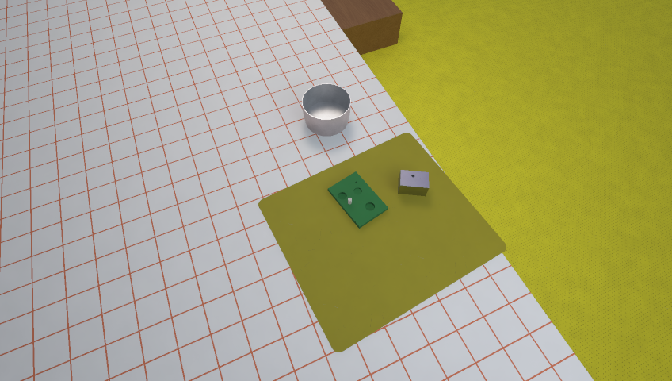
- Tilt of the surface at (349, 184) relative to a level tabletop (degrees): 0
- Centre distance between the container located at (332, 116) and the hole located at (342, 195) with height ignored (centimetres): 24
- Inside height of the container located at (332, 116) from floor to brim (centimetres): 6
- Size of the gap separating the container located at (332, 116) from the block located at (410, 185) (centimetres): 19
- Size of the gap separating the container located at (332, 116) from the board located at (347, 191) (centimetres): 12
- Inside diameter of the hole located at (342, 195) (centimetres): 2
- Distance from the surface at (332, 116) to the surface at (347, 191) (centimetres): 23
